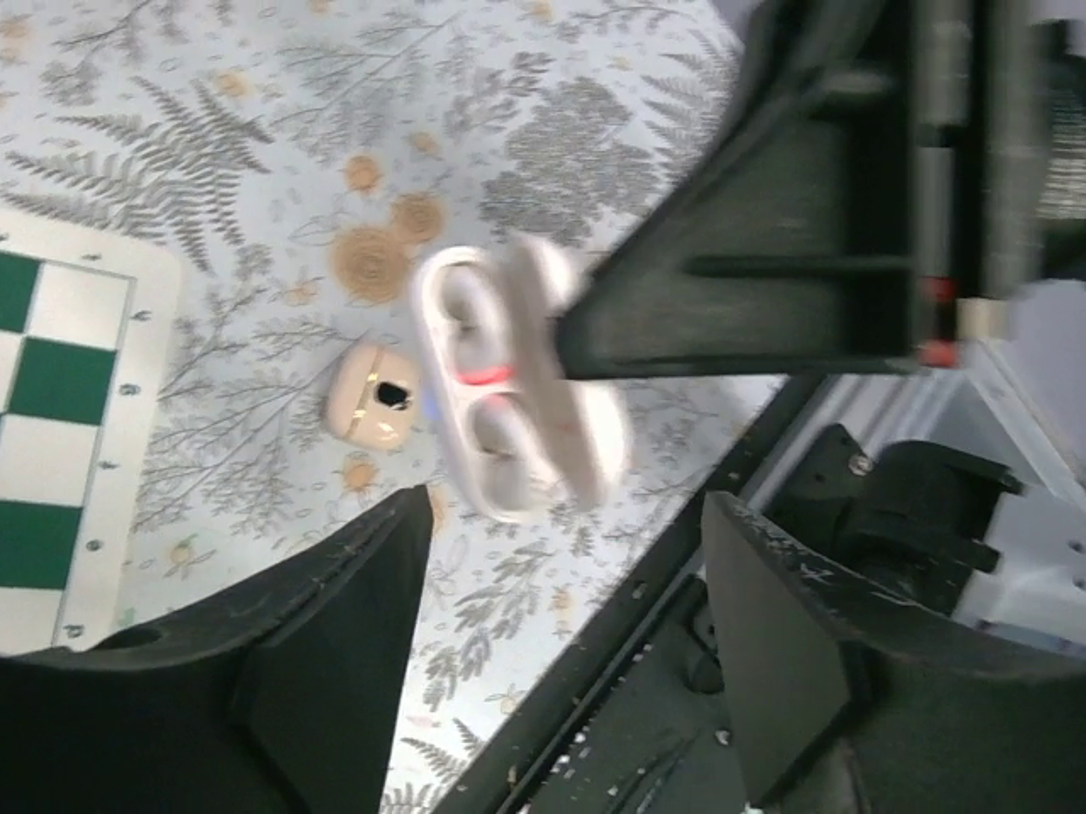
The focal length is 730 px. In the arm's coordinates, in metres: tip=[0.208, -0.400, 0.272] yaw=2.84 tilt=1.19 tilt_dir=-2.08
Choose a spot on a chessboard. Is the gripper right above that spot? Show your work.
Chessboard: at (12, 306)
Spot straight below the gripper: (504, 522)
Error right in the picture ≈ -0.153 m
Error up in the picture ≈ 0.113 m
Picture right, in the arm's axes = (cos(yaw), sin(yaw)) = (cos(2.84), sin(2.84)) = (-0.955, 0.297)
Picture up, in the arm's axes = (-sin(yaw), cos(yaw)) = (-0.297, -0.955)
Move = error right · picture right + error up · picture up = -0.153 · (-0.955, 0.297) + 0.113 · (-0.297, -0.955) = (0.113, -0.153) m
Goal = tip + move = (0.208, -0.400) + (0.113, -0.153) = (0.321, -0.553) m
Length of the move = √(0.113² + (-0.153)²) = 0.190 m
Lined up (within 0.02 m)? 0.190 ≥ 0.02, so no
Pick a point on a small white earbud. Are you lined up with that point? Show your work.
Small white earbud: at (472, 301)
Spot straight below the gripper: (504, 522)
Error right in the picture ≈ -0.016 m
Error up in the picture ≈ 0.047 m
Picture right, in the arm's axes = (cos(yaw), sin(yaw)) = (cos(2.84), sin(2.84)) = (-0.955, 0.297)
Picture up, in the arm's axes = (-sin(yaw), cos(yaw)) = (-0.297, -0.955)
Move = error right · picture right + error up · picture up = -0.016 · (-0.955, 0.297) + 0.047 · (-0.297, -0.955) = (0.001, -0.050) m
Goal = tip + move = (0.208, -0.400) + (0.001, -0.050) = (0.209, -0.450) m
Length of the move = √(0.001² + (-0.050)²) = 0.050 m
Lined up (within 0.02 m)? 0.050 ≥ 0.02, so no
